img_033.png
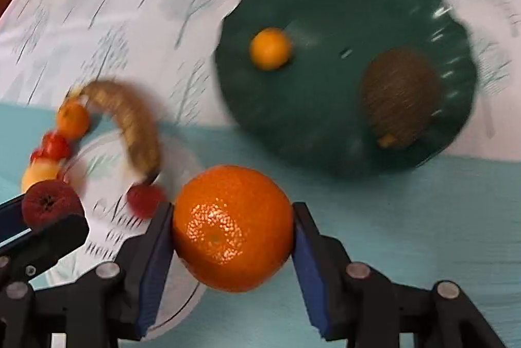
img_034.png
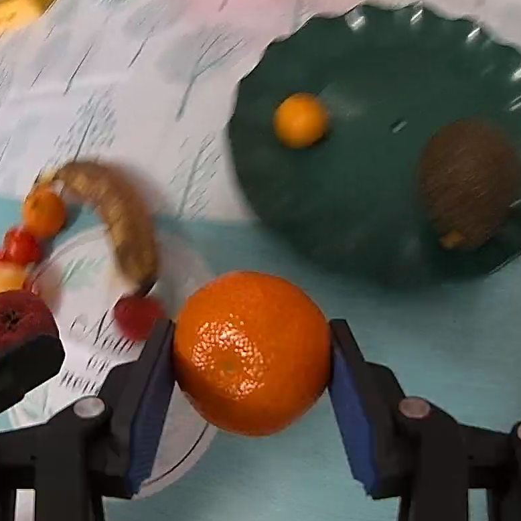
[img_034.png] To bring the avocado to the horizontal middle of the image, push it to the left.
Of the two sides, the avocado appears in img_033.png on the right.
